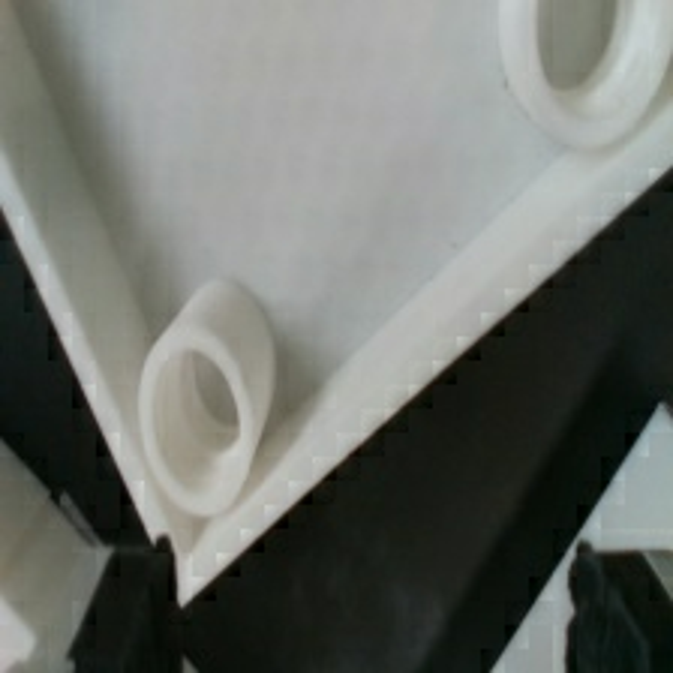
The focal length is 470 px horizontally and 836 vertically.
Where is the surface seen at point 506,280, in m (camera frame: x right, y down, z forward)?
(0.038, -0.007, 0.111)

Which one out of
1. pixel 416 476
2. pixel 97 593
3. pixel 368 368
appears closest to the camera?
pixel 97 593

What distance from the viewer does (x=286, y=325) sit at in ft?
0.489

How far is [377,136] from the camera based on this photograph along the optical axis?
13.5cm

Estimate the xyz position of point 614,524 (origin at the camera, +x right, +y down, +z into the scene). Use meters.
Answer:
(0.085, 0.034, 0.149)

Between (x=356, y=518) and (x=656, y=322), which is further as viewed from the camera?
(x=356, y=518)

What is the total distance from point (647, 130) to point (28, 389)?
18.8 cm

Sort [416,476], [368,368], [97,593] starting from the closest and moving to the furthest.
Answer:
[97,593] < [368,368] < [416,476]

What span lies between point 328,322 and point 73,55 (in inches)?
3.46

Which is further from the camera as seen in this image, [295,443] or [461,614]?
[461,614]

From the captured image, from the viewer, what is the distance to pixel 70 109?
144mm

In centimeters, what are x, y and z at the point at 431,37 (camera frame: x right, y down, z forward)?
(2.4, -4.5, 12.8)

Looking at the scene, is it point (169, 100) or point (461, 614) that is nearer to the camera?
point (169, 100)

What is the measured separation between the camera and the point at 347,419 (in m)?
0.122

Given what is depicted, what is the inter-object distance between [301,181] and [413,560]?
0.264ft

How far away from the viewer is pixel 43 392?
16.3cm

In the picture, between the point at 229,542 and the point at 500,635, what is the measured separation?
3.67 inches

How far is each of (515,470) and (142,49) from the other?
0.134 meters

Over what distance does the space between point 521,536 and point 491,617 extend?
20 millimetres

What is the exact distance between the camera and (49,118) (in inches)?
5.60

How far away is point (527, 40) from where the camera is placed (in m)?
0.103

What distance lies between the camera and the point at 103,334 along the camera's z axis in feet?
0.444

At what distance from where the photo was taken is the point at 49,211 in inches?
5.17
